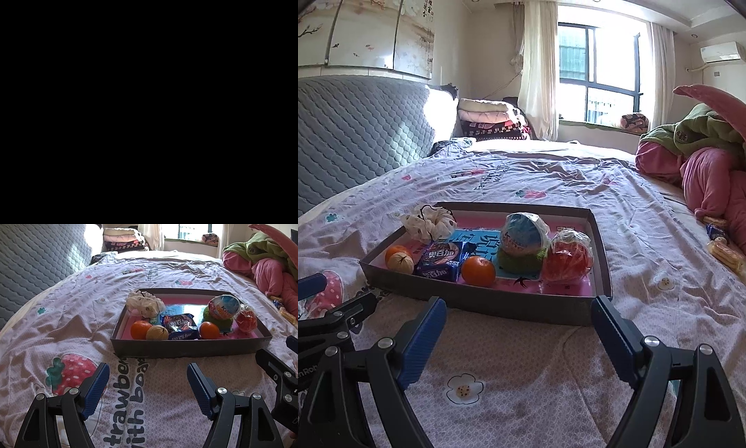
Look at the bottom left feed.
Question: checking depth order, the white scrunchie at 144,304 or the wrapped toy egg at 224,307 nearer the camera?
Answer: Going with the wrapped toy egg.

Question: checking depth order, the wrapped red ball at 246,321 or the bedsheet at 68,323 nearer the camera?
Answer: Going with the wrapped red ball.

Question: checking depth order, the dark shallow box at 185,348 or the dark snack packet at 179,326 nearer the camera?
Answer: Going with the dark shallow box.

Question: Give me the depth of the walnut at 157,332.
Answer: The camera is 0.184 meters from the walnut at 157,332.

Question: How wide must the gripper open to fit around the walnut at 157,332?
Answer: Around 0.022 meters, I'd say.

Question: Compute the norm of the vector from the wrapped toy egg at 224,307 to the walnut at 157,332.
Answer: Estimated: 0.136 meters.

